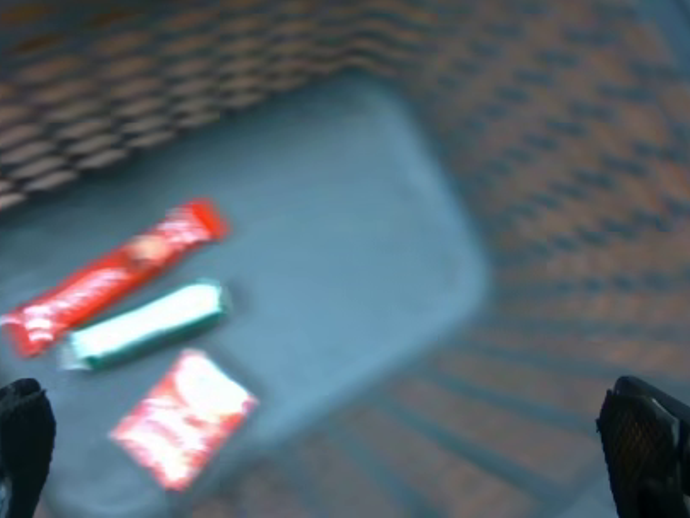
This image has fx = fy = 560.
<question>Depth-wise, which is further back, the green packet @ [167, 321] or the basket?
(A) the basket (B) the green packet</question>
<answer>(A)</answer>
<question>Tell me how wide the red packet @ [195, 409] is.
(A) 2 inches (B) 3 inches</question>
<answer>(B)</answer>
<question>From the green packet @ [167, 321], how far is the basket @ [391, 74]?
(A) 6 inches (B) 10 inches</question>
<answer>(B)</answer>
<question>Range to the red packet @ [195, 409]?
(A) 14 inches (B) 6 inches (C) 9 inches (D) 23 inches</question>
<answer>(A)</answer>
